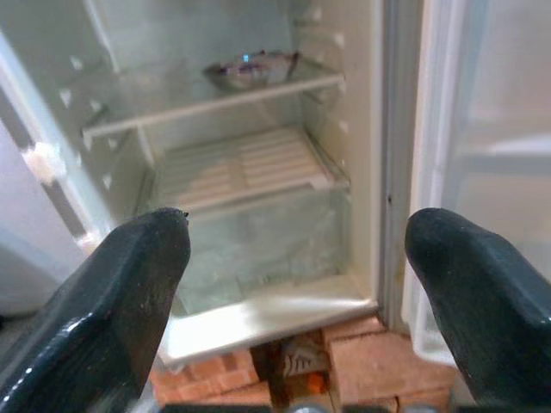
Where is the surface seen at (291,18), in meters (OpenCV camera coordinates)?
(0.025, -0.359, 0.662)

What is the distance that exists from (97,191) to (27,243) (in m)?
0.628

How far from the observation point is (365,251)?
0.622m

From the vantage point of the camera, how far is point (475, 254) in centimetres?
7.2

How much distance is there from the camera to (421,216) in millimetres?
98

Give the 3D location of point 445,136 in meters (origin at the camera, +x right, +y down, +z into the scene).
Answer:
(0.158, -0.067, 0.330)

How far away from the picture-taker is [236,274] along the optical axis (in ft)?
2.190

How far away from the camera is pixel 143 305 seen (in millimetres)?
71

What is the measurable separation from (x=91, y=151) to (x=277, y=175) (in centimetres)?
28.8

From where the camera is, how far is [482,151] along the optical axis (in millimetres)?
340

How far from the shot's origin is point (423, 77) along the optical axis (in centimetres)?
33.1

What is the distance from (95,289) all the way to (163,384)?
71.2 centimetres

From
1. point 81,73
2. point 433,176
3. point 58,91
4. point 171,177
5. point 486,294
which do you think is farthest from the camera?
point 171,177

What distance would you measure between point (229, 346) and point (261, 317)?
0.076 metres

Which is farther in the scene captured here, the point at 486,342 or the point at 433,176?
the point at 433,176

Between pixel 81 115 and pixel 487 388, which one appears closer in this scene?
pixel 487 388

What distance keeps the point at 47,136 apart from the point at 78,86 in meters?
0.135

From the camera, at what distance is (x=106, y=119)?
0.499 meters

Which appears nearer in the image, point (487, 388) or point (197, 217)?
point (487, 388)

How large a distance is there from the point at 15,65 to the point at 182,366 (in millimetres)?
531

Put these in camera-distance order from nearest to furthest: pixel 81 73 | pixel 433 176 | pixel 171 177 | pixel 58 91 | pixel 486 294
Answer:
pixel 486 294, pixel 433 176, pixel 58 91, pixel 81 73, pixel 171 177

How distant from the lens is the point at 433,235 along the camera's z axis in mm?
89

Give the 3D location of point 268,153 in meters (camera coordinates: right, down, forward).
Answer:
(-0.020, -0.104, 0.685)
